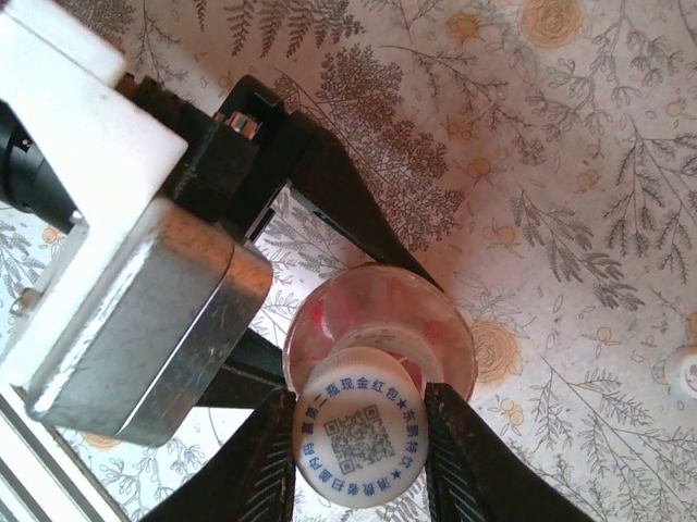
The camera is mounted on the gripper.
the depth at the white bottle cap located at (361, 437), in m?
0.085 meters

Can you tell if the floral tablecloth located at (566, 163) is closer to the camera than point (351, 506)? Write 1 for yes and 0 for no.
0

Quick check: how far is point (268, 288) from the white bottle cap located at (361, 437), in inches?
1.4 inches

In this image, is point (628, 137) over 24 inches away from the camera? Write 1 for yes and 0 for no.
0

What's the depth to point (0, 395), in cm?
29.9 centimeters

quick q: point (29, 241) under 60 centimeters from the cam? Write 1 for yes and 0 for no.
1

